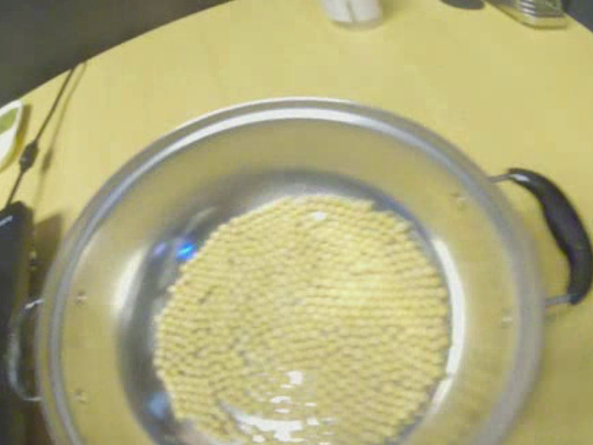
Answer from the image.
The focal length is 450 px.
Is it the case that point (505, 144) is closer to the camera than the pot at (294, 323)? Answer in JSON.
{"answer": false}
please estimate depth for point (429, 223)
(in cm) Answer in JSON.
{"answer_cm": 25.9}
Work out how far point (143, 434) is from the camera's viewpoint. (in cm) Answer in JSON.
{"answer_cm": 22.6}
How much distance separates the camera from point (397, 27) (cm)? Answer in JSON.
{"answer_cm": 42.5}
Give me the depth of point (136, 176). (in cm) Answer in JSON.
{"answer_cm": 28.3}
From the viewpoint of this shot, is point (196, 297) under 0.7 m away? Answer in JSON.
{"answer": true}
